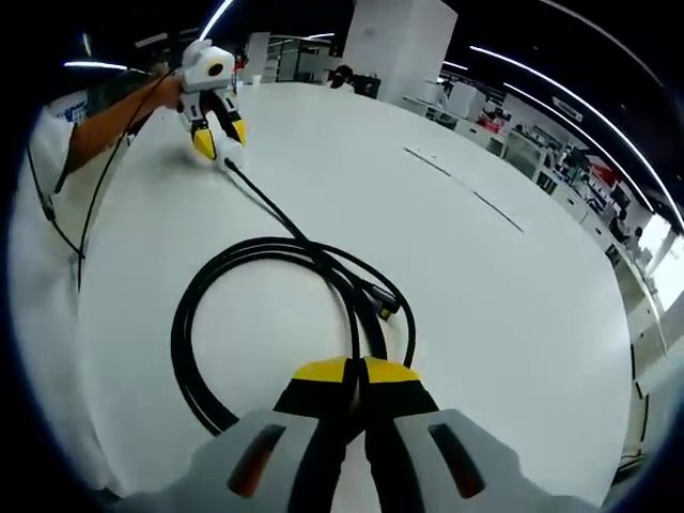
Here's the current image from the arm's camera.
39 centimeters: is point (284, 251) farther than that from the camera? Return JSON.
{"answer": false}

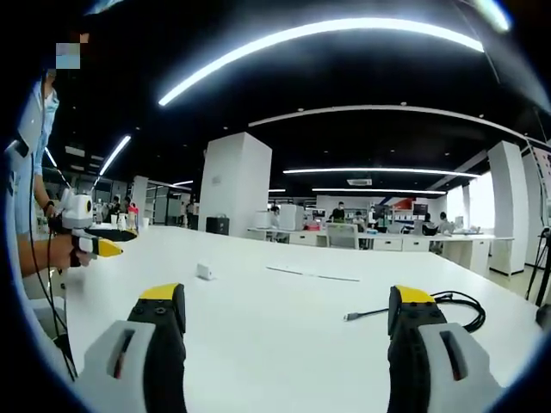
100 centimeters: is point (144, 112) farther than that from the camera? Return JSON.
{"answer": true}

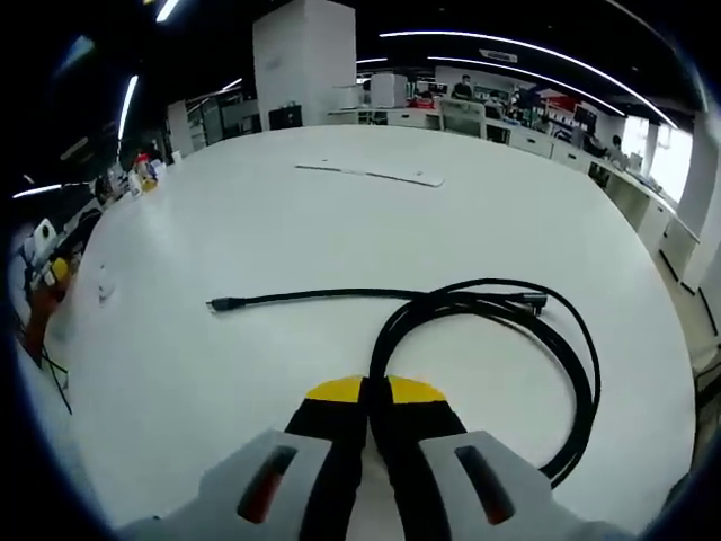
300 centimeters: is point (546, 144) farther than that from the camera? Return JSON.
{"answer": false}

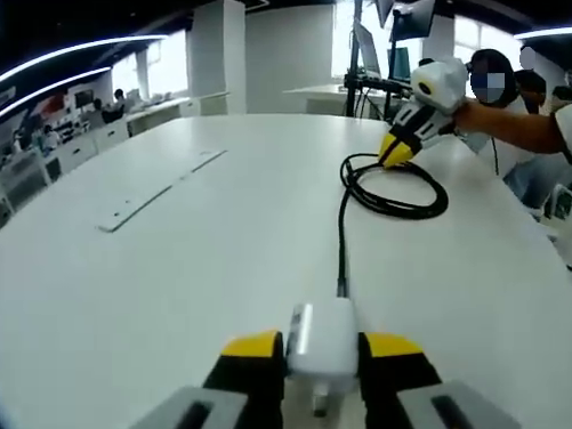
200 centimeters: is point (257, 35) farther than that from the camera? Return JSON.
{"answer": true}

